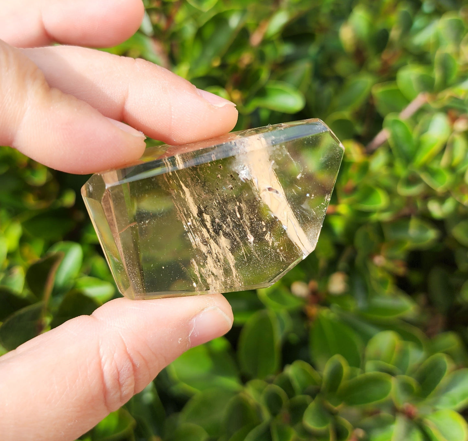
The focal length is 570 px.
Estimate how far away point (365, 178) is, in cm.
19.5
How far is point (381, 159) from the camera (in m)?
0.201
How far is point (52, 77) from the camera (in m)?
0.163
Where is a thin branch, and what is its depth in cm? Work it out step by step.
Position in the image: (402, 116)
Edge pixels: (367, 151), (427, 93)
Apparent span = √((427 − 367)² + (151 − 93)²) = 83 px
True span ≈ 3.1 cm
Depth = focal length × true span ÷ apparent span = 570 × 3.1 ÷ 83 = 21.3 cm
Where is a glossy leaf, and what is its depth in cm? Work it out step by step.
Position in the image: (206, 367)
Edge pixels: (168, 371), (235, 364)
Apparent span = √((235 − 168)² + (371 − 364)²) = 67 px
True span ≈ 2.3 cm
Depth = focal length × true span ÷ apparent span = 570 × 2.3 ÷ 67 = 19.6 cm
